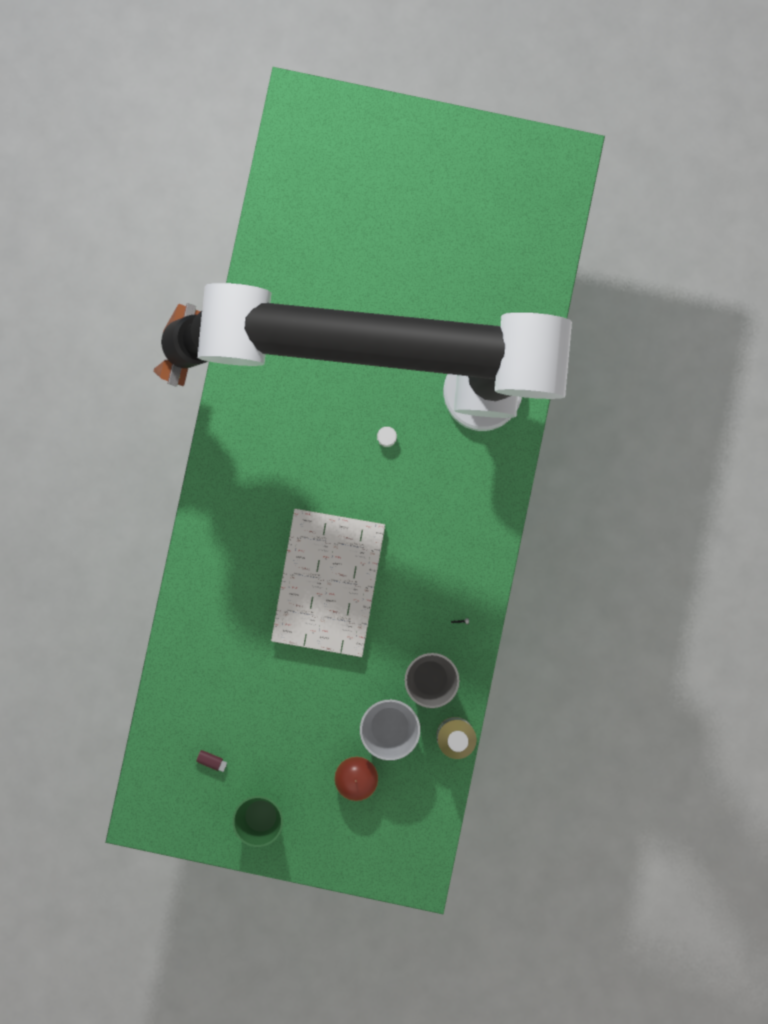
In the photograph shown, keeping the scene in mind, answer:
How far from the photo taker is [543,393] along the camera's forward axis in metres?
2.65

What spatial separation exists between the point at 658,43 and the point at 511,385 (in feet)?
4.84

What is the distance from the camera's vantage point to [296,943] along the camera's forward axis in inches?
149.08

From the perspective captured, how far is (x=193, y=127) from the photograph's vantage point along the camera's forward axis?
12.654 ft

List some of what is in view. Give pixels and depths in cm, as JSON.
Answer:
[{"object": "book", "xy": [328, 582], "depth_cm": 313.4}, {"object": "plug", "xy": [211, 761], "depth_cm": 313.2}]

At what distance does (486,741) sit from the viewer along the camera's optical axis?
12.480 feet

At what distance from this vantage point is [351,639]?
313.0cm

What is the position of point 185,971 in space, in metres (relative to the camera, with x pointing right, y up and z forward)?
(-0.373, -0.864, 3.784)

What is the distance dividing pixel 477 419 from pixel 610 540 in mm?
766

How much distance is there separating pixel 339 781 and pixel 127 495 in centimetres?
95.2

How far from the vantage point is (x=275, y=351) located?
9.102ft

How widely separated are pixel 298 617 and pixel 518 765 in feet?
2.74

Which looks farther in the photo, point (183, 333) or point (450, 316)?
point (450, 316)

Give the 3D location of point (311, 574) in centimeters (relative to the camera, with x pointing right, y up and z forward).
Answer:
(-11.3, -9.7, 313.5)

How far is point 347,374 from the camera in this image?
317.7cm

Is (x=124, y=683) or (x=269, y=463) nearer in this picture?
(x=269, y=463)

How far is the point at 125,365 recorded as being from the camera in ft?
12.59

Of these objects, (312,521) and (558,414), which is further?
(558,414)
